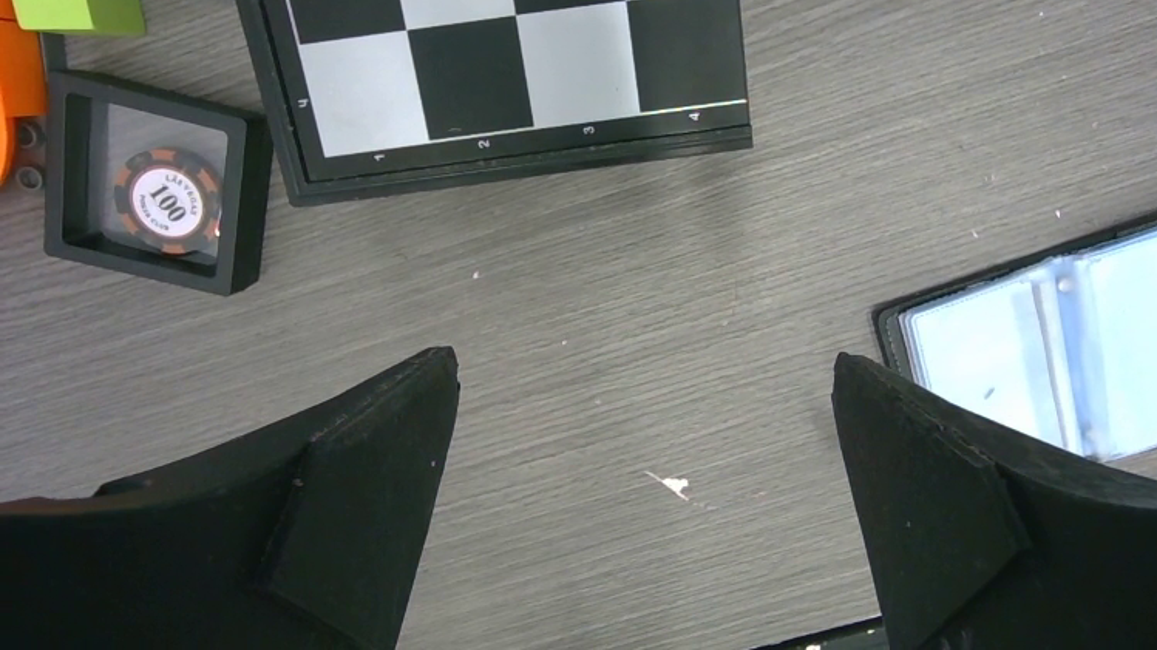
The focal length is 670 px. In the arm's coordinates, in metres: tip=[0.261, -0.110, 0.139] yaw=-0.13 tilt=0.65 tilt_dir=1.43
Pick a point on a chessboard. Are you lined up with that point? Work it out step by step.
Chessboard: at (493, 44)
Where the gripper would land if lowered vertically: (642, 258)
Gap right in the picture ≈ -0.047 m
Gap up in the picture ≈ 0.078 m
Picture right, in the arm's axes = (cos(yaw), sin(yaw)) = (cos(-0.13), sin(-0.13)) = (0.992, -0.130)
Picture up, in the arm's axes = (-sin(yaw), cos(yaw)) = (0.130, 0.992)
Move = gap right × picture right + gap up × picture up = -0.047 × (0.992, -0.130) + 0.078 × (0.130, 0.992) = (-0.036, 0.083) m
Target = tip + move = (0.261, -0.110) + (-0.036, 0.083) = (0.225, -0.027) m
Length of the move = √((-0.036)² + 0.083²) = 0.090 m
Lined up (within 0.02 m)? 0.090 ≥ 0.02, so no
